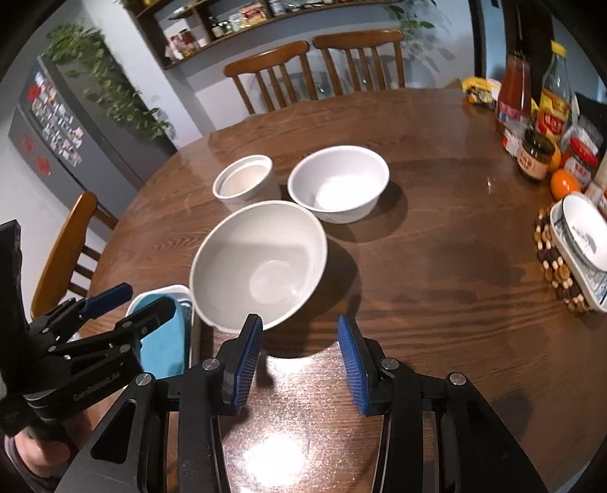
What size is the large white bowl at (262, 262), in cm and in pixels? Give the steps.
Physical size ≈ 14.0 cm
Edges: (204, 321), (311, 214)
Size in the image = √((311 - 204)² + (321 - 214)²) = 151 px
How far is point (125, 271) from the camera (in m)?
0.371
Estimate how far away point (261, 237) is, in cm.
26.1
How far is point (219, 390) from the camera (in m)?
0.069
